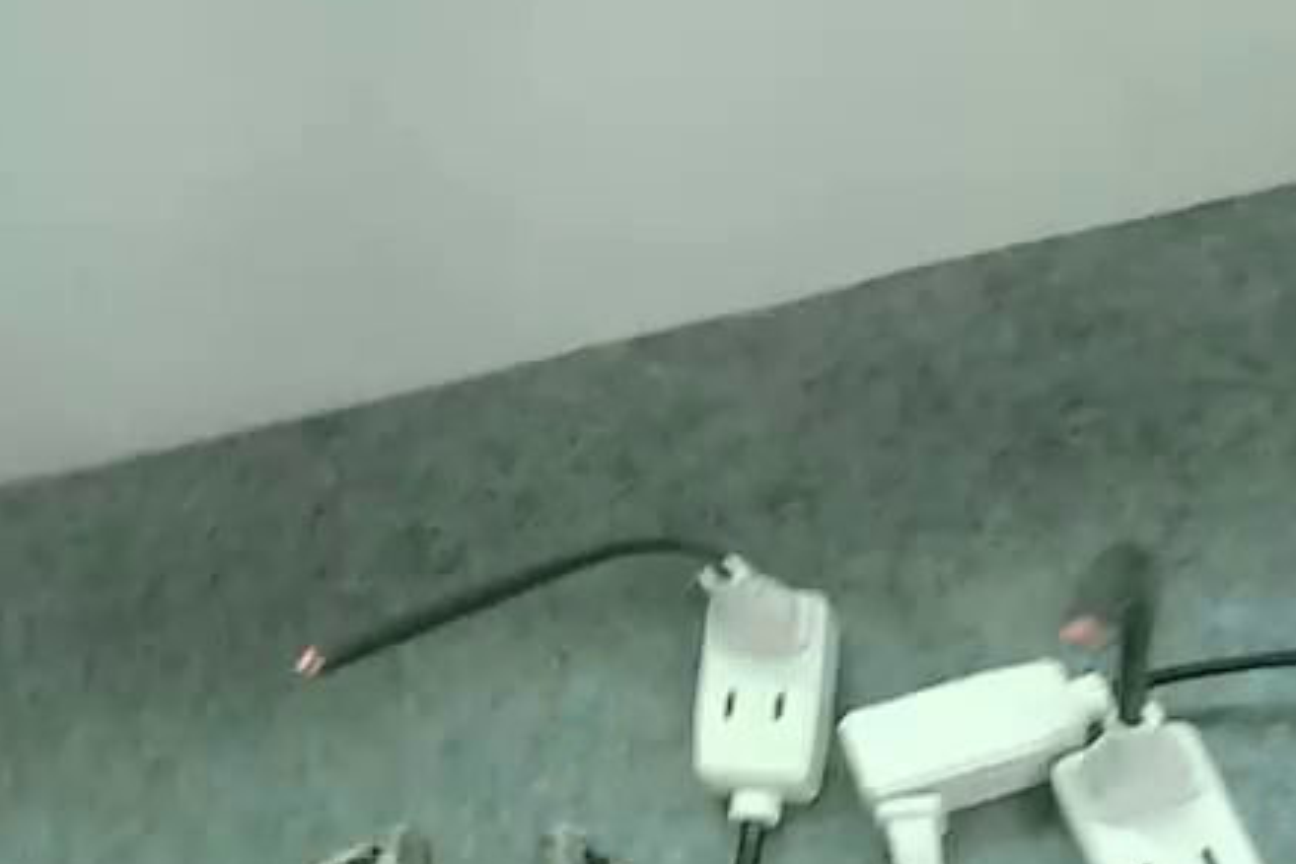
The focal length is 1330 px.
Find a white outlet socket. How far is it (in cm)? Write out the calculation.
Location: (761, 693)
Edge pixels: (759, 827), (771, 578)
Size in pixels = sqrt((771 - 759)**2 + (827 - 578)**2) = 249 px
True size ~ 5.8 cm
Distance = focal length * true size / size in pixels = 1330 * 5.8 / 249 = 31.0 cm
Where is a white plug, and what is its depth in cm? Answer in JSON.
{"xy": [963, 735], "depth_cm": 28.5}
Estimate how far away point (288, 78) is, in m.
0.320
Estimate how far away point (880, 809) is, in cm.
28.7
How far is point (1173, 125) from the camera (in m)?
0.328
